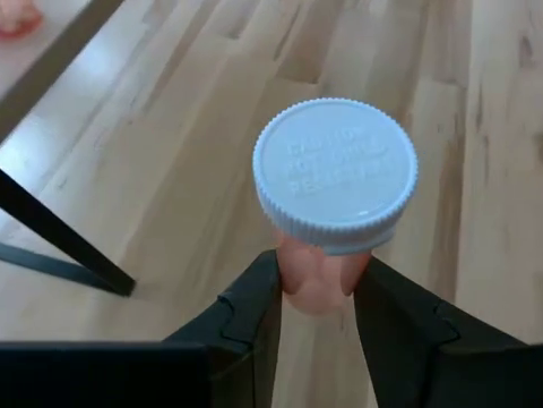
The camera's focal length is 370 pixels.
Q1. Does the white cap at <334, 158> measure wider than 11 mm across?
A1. Yes.

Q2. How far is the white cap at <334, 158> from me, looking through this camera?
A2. 2.3 in.

